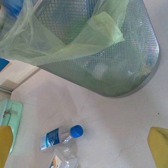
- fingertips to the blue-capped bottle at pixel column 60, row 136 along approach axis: 195 millimeters
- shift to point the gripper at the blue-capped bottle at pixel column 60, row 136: Left: 52 millimeters, down: 216 millimeters
